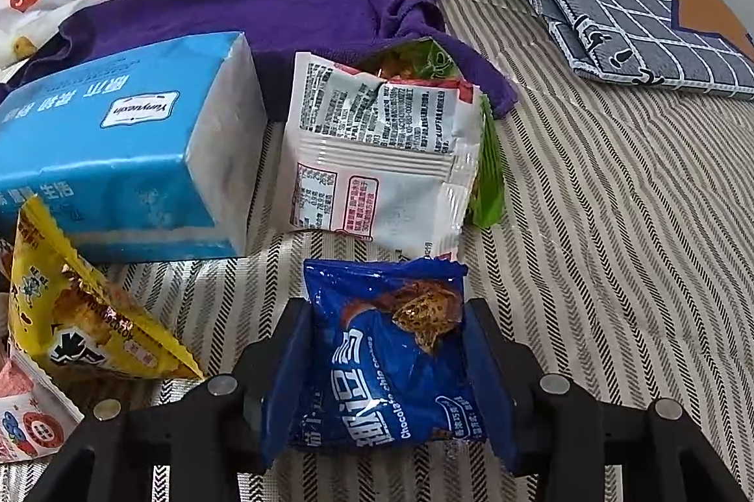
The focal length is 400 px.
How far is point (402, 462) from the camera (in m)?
0.10
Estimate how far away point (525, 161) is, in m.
0.18
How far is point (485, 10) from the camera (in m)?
0.30
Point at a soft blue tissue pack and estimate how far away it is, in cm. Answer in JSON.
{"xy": [112, 159], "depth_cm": 9.9}
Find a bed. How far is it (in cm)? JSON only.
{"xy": [684, 251], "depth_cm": 13.9}
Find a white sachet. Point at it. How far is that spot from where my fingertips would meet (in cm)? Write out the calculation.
Where the fingertips would meet: pixel (388, 318), depth ≈ 12.9 cm
White sachet: pixel (384, 159), depth ≈ 13.0 cm
Ahead = object depth − fingertip depth = 13.0 − 12.9 = 0.1 cm
Right of the fingertips ≈ -0.1 cm
Down from the fingertips ≈ -5.3 cm
Total distance = √(ahead² + right² + down²) = √(0.1² + (-0.1)² + (-5.3)²) = 5.3 cm
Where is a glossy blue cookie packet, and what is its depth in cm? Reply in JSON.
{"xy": [384, 360], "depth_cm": 10.1}
